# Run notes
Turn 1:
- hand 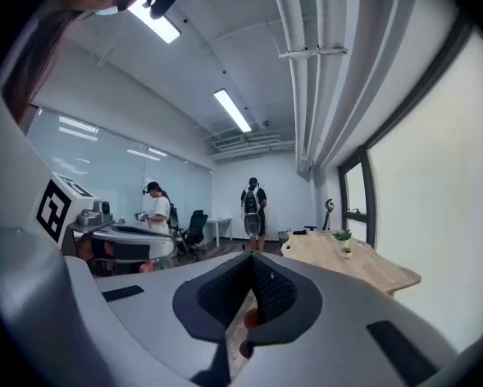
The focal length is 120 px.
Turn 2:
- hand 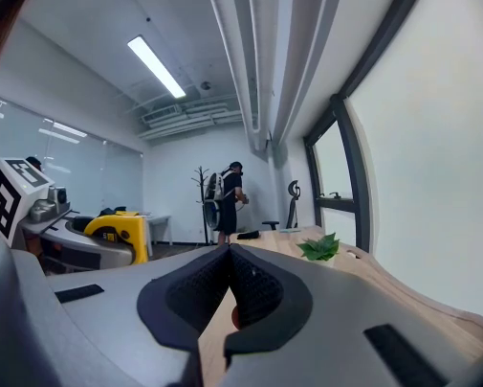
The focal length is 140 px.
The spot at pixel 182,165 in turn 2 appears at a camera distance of 3.3 m.
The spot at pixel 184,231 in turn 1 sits 3.0 m from the camera.
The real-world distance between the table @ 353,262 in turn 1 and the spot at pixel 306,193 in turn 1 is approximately 2.9 m.
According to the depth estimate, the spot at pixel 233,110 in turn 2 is 2.8 m from the camera.
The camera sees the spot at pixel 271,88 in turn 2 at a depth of 1.1 m.
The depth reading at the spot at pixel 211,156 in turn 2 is 3.2 m.
